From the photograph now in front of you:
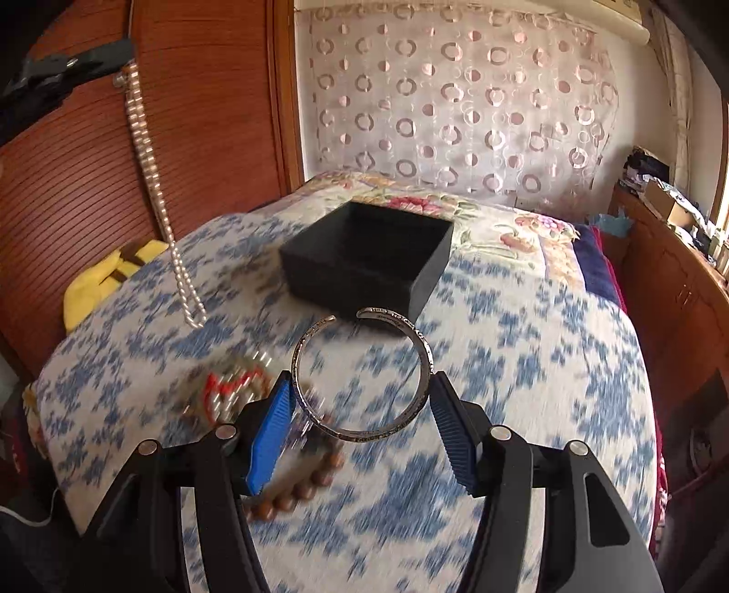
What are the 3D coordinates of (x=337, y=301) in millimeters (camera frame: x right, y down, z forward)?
(-22, -5, 243)

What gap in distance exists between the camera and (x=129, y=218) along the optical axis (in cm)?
64.7

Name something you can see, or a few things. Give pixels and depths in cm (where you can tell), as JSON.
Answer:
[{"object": "necklace", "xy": [155, 192]}, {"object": "open black box", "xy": [369, 256], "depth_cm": 32.0}, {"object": "silver open bangle", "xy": [362, 374]}, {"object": "yellow plush", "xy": [105, 278]}, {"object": "brown bead bracelet", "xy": [296, 491]}, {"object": "wooden wardrobe", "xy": [69, 183]}]

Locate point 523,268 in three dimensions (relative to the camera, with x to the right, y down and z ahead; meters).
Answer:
(0.518, -0.126, 0.794)

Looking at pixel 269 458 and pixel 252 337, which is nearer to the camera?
pixel 269 458

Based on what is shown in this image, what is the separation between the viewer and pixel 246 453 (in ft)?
0.21

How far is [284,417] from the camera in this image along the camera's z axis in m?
0.10

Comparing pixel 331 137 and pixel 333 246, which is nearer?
pixel 333 246

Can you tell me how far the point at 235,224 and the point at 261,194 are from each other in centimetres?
91.0

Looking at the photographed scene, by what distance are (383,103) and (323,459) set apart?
216.7 centimetres

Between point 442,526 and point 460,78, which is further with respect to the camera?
point 460,78

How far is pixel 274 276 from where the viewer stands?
30.6 centimetres

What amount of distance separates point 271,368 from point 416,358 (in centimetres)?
11.6

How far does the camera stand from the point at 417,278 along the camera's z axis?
0.658 ft

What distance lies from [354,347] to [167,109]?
101.4 cm

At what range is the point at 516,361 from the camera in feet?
0.68

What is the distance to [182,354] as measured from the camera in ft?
0.73

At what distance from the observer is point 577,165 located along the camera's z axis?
4.286 feet
